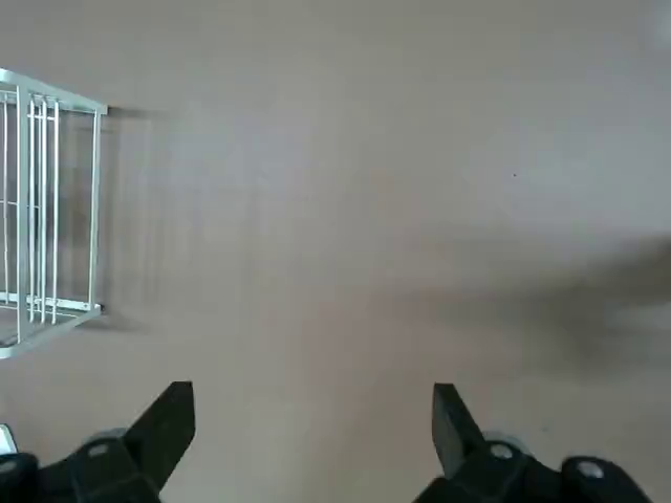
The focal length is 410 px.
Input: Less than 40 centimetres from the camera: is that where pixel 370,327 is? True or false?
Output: False
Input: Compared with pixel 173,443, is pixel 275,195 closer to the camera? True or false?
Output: False
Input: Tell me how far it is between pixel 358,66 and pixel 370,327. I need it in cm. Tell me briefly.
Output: Around 37.7 centimetres.
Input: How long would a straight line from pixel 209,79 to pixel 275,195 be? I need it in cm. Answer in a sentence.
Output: It's about 18.9 centimetres.
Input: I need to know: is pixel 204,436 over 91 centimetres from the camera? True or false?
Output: False
